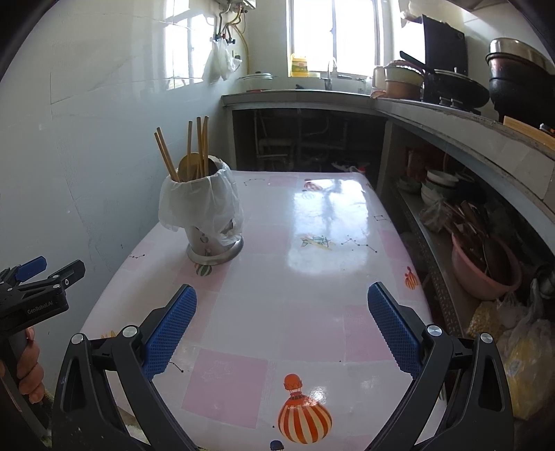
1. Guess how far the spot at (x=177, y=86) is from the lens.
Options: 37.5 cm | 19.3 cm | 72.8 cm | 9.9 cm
72.8 cm
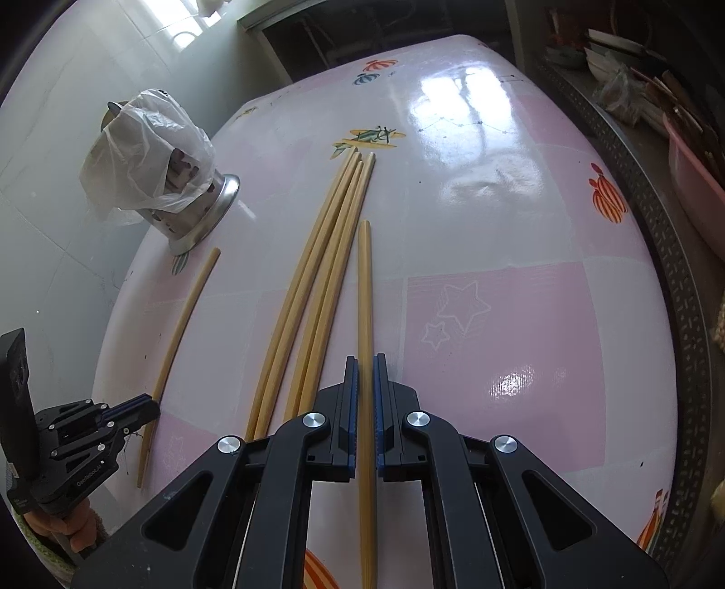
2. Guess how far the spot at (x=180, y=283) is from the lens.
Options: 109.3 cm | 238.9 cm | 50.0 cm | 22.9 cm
22.9 cm
